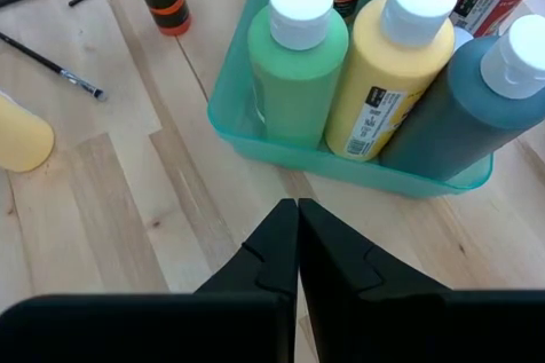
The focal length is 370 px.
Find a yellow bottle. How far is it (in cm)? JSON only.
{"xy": [403, 38], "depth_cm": 16.5}
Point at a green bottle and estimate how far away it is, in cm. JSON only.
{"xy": [299, 34], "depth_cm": 15.8}
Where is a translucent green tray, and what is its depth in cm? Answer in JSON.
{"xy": [232, 116], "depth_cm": 30.2}
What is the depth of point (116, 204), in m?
0.294
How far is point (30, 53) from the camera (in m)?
0.338
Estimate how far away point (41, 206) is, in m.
0.295
